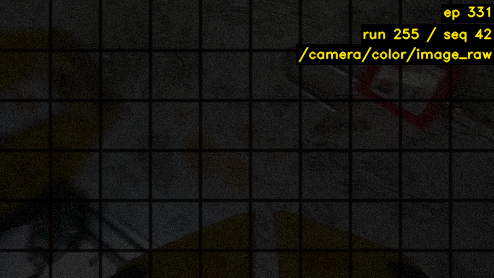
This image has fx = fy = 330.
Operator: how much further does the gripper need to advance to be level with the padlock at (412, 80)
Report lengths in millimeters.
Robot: 95 millimeters.
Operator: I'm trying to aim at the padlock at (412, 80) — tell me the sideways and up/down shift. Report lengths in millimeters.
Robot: Right 82 millimeters, up 7 millimeters.
